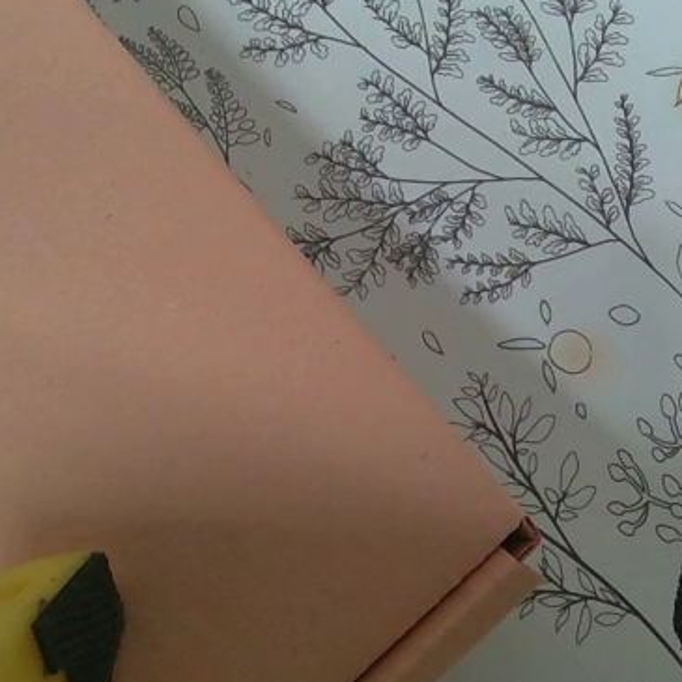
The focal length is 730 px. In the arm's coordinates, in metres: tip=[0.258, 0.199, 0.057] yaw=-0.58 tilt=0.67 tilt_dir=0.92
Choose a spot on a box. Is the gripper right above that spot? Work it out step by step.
Box: at (70, 344)
Going straight down, the gripper lands at: (399, 579)
Gap right in the image ≈ -0.045 m
Gap up in the image ≈ 0.032 m
Image right, in the arm's axes = (cos(yaw), sin(yaw)) = (cos(-0.58), sin(-0.58)) = (0.836, -0.548)
Image up, in the arm's axes = (-sin(yaw), cos(yaw)) = (0.548, 0.836)
Move = gap right × image right + gap up × image up = -0.045 × (0.836, -0.548) + 0.032 × (0.548, 0.836) = (-0.020, 0.051) m
New position = tip + move = (0.258, 0.199) + (-0.020, 0.051) = (0.238, 0.250) m
Distance to move = √((-0.020)² + 0.051²) = 0.055 m
Lined up (within 0.02 m)? 0.055 ≥ 0.02, so no
